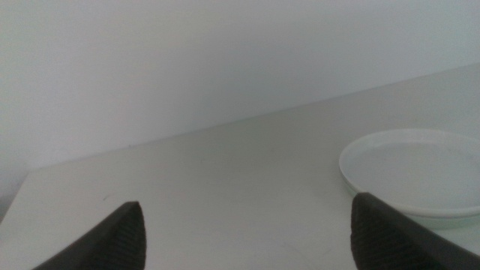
Work out how far left or right the shallow round white bowl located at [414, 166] is from the claw. Tell me briefly.
For the shallow round white bowl: 23.9 cm right.

Forward gap along the gripper's pointing direction between gripper tips and the shallow round white bowl? Tell me briefly.
Estimated 32.7 cm.

